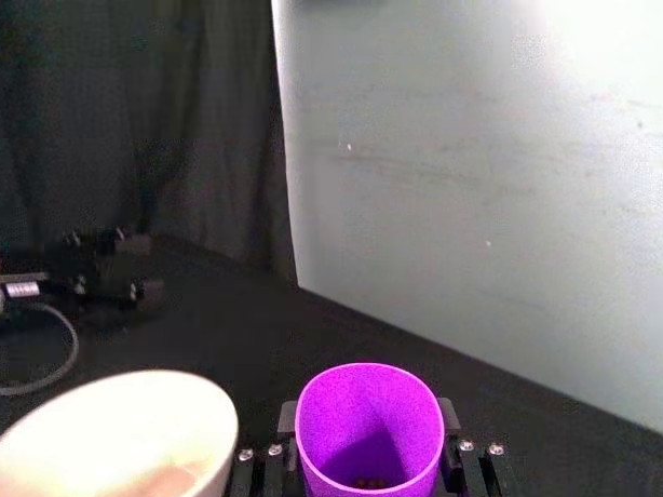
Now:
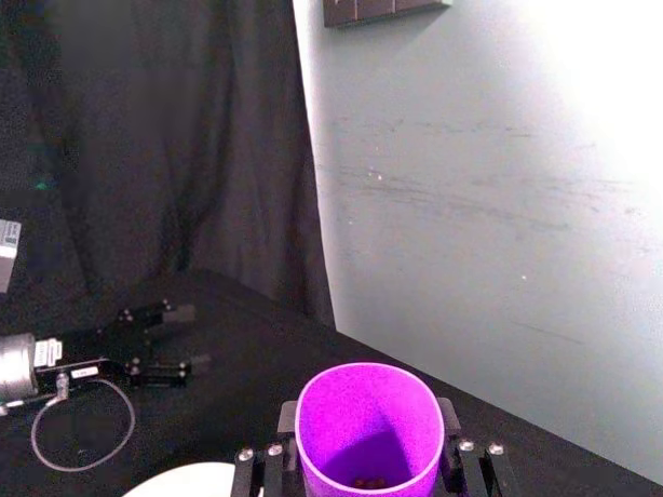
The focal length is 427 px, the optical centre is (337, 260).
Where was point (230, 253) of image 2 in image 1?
[193, 220]
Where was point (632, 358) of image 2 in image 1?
[588, 319]
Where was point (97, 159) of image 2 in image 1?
[52, 106]
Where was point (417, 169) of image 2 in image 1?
[387, 136]
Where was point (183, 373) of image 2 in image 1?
[133, 296]
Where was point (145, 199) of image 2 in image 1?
[104, 154]
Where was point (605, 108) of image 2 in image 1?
[569, 72]
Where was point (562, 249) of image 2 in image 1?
[525, 213]
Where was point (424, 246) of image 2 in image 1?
[392, 216]
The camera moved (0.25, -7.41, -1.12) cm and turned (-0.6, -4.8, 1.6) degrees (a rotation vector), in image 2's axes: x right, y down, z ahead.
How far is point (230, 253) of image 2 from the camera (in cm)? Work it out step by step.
Match in image 1: (193, 220)
Lens distortion: small
Without the rotation = (193, 220) rotated by (0.6, 4.8, -1.6) degrees = (231, 220)
Parallax in y = 220 - 253 = -33 px
Pixels from centre = 220 - 260 = -40 px
Depth = (focal length * move down - pixels from centre * move ahead) / parallax = (427 * (-7.41) - (-40) * (-1.12)) / (-33) = (-3164.07 - 44.8) / (-33) = -3208.87 / (-33) = 97.2 cm
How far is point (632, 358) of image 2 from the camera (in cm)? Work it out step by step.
Match in image 1: (588, 319)
Lens distortion: small
Without the rotation = (588, 319) rotated by (0.6, 4.8, -1.6) degrees = (640, 310)
Parallax in y = 310 - 358 = -48 px
Pixels from centre = 310 - 260 = 50 px
Depth = (focal length * move down - pixels from centre * move ahead) / parallax = (427 * (-7.41) - 50 * (-1.12)) / (-48) = (-3164.07 - (-56)) / (-48) = -3108.07 / (-48) = 64.8 cm
